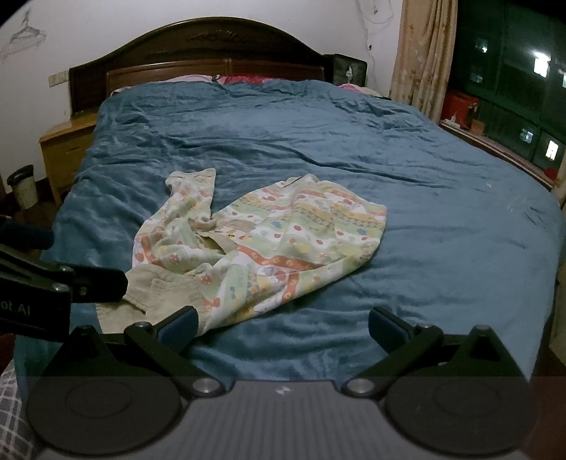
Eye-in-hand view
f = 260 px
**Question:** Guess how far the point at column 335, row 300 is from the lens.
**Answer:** 26.4cm

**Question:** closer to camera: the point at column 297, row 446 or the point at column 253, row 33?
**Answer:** the point at column 297, row 446

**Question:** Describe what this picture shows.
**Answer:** A black gripper is held over a large bed with a blue cover, on which a crumpled, pale patterned cloth lies, with a wooden headboard behind and a curtained window to the right.

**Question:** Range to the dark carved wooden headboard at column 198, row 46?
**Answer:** 143.7cm

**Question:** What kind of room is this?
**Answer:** A bedroom

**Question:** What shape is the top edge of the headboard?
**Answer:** Curved, like a low arch

